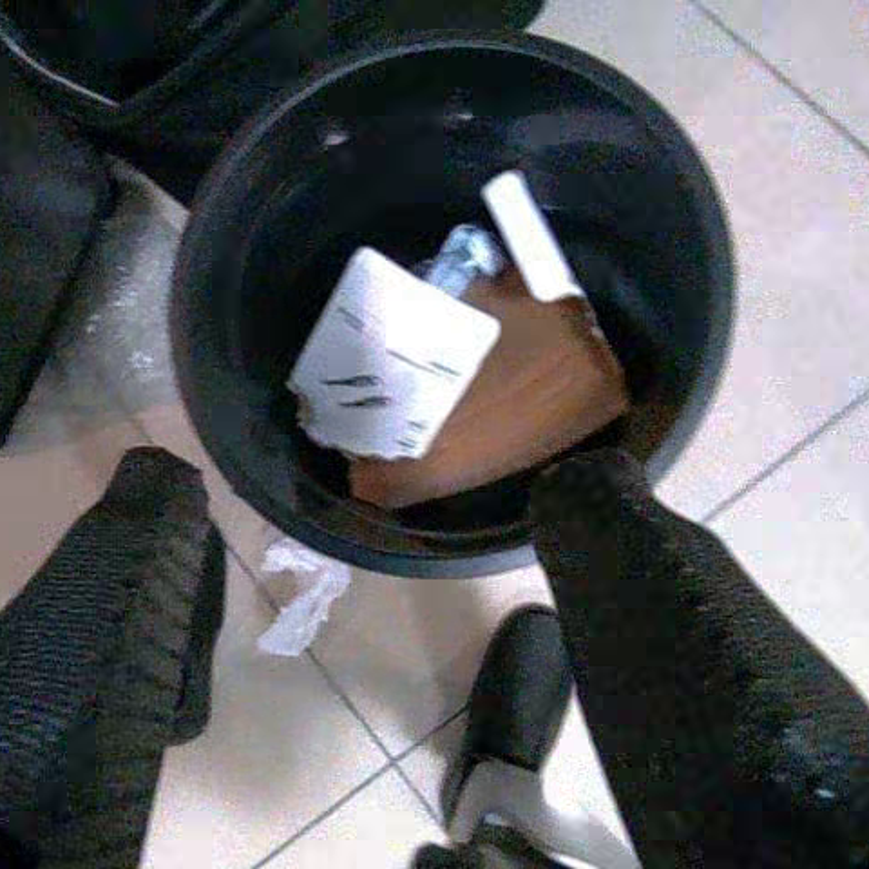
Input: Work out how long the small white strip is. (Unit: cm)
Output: About 7.6 centimetres
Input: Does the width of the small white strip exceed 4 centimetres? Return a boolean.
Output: False
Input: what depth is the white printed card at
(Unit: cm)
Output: About 42.6 centimetres
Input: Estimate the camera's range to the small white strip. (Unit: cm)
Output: About 40.6 centimetres
